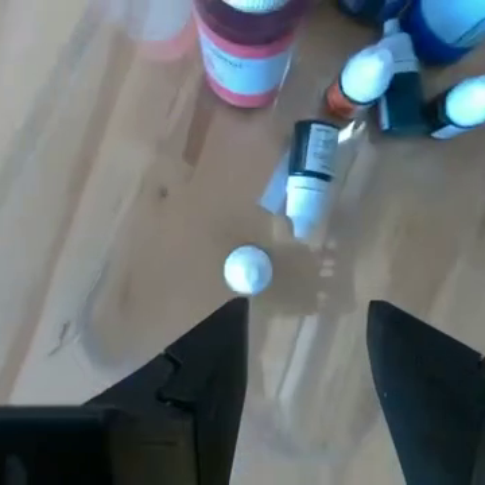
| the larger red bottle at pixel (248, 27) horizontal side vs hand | left |
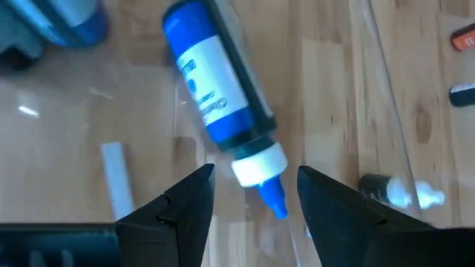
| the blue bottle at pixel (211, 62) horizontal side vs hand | left |
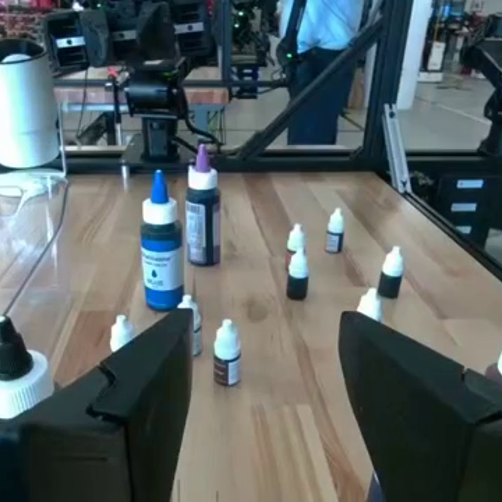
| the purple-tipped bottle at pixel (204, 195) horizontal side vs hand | left |
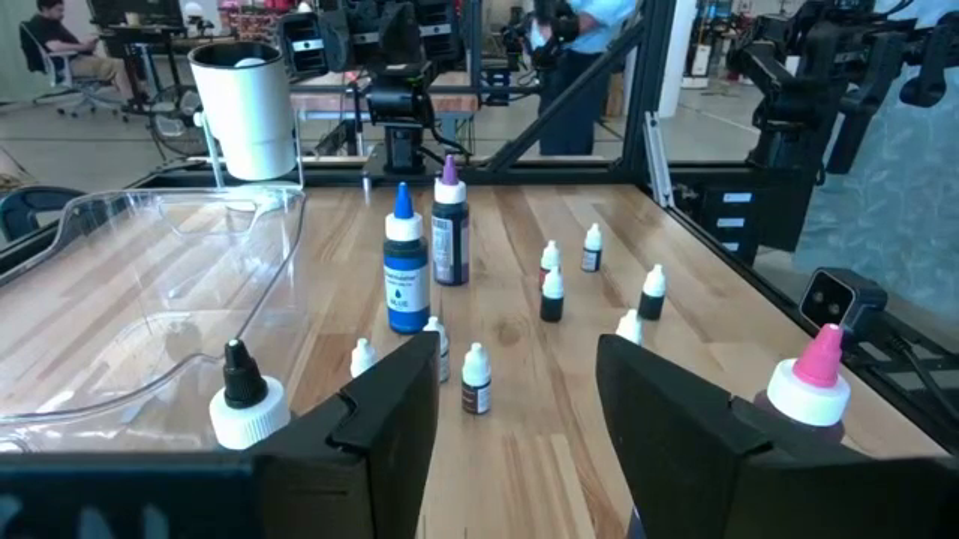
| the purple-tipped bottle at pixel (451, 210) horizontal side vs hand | left |
